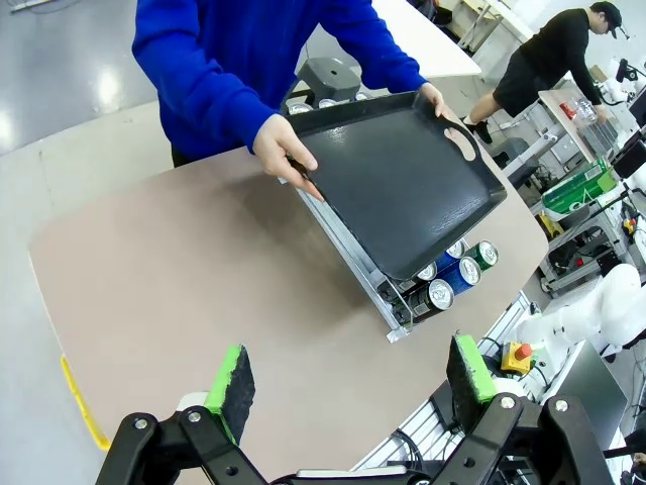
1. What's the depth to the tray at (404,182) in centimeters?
Approximately 58.8 centimetres.
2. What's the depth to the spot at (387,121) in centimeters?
Approximately 65.7 centimetres.
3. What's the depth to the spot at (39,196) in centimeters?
Approximately 127.7 centimetres.
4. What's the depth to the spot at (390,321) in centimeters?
Approximately 64.9 centimetres.
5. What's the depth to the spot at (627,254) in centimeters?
Approximately 173.4 centimetres.
